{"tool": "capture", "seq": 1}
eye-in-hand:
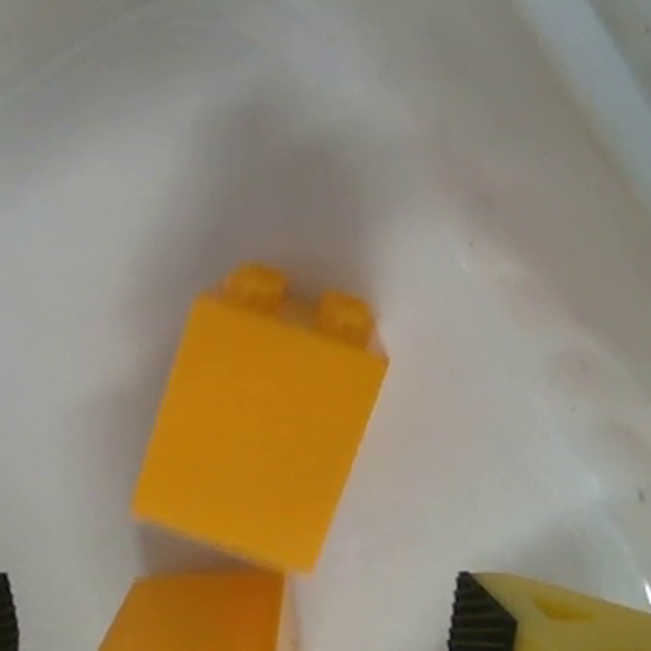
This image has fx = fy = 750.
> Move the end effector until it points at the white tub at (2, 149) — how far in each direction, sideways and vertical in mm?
left 44 mm; up 41 mm
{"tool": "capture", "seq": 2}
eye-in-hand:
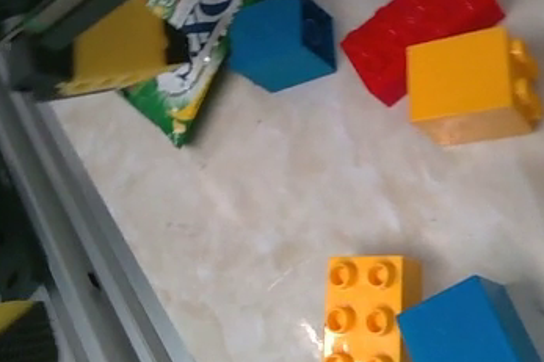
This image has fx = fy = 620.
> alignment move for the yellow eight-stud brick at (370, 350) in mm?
right 16 mm; down 102 mm
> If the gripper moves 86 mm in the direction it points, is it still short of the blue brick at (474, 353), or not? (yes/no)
no
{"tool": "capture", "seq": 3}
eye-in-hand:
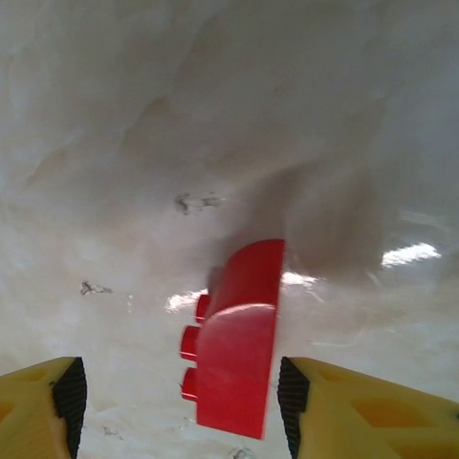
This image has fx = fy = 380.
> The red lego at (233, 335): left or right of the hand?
right
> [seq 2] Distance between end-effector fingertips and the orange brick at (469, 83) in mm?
roughly 144 mm
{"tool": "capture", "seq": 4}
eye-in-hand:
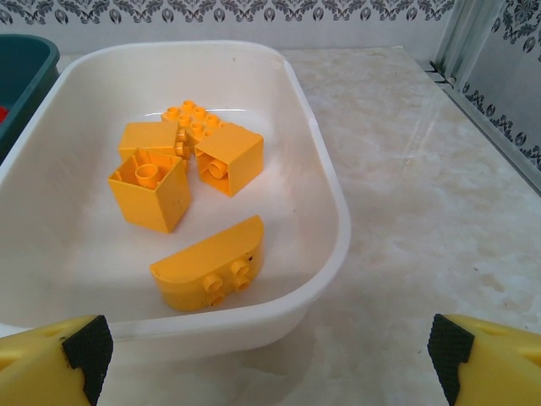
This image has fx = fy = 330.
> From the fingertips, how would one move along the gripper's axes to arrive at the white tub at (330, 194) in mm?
right 28 mm; up 8 mm; forward 77 mm
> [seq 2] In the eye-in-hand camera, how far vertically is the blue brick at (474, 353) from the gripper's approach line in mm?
down 79 mm
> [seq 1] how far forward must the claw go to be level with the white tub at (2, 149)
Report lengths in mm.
roughly 74 mm
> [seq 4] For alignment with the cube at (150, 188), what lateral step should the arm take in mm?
left 71 mm
